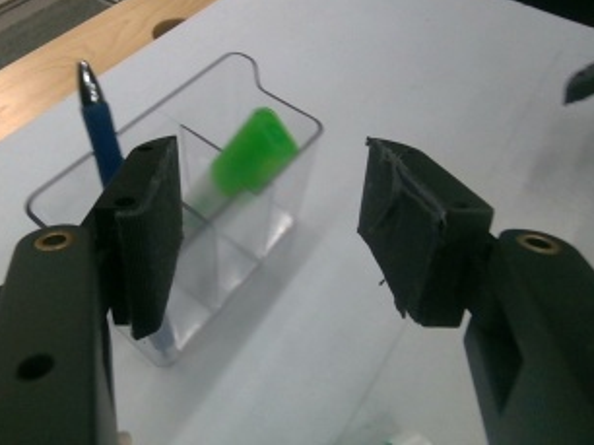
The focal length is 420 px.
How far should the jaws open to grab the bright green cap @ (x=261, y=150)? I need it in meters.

Approx. 0.022 meters.

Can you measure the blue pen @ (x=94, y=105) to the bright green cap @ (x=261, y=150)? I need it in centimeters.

Approx. 6.6 centimeters.

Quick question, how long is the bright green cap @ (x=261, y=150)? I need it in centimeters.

Approx. 3.7 centimeters.

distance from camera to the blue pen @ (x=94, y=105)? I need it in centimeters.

Approx. 15.9 centimeters.

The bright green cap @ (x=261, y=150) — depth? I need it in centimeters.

Approx. 16.7 centimeters.

